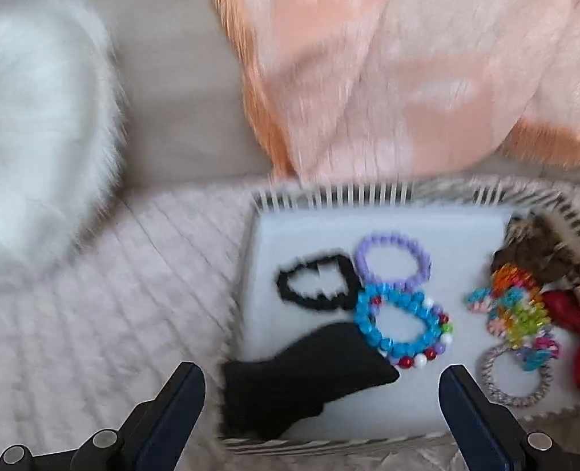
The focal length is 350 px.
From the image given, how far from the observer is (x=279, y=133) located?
1.314ft

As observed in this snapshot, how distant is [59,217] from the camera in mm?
319

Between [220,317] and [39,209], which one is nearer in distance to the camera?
[220,317]

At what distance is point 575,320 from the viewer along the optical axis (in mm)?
206

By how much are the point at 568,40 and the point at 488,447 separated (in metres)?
0.454

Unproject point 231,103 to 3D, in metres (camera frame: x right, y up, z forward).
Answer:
(-0.073, 0.164, 0.409)

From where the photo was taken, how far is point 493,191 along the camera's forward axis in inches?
12.22

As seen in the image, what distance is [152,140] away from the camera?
17.54 inches

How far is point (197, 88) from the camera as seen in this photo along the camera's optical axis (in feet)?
1.321

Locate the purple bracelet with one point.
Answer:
[393,256]

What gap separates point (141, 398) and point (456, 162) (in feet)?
1.299

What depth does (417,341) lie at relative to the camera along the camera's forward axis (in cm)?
22.5

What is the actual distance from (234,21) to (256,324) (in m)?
0.329

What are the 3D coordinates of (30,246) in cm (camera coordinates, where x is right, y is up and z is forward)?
(-28.7, -0.1, 31.1)

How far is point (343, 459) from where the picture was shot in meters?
0.177

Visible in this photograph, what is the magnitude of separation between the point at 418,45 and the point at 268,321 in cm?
32.2

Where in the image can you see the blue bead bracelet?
[397,321]

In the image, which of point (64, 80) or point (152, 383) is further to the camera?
point (64, 80)

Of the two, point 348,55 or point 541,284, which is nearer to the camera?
point 541,284
